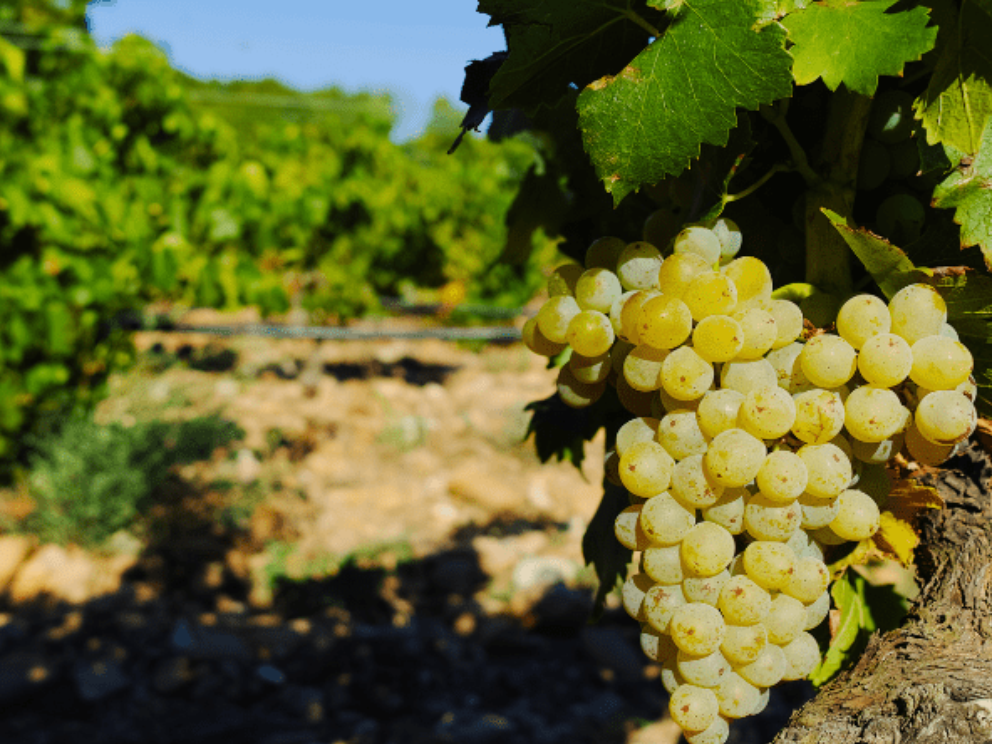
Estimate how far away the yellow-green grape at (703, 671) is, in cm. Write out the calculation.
Edge pixels: (676, 668), (730, 668)
True span ≈ 1.8 cm
Span in the image = 730 - 676 = 54 px
Focal length ≈ 1110 px
Depth = focal length × true span / span in the image = 1110 × 1.8 / 54 = 37.0 cm
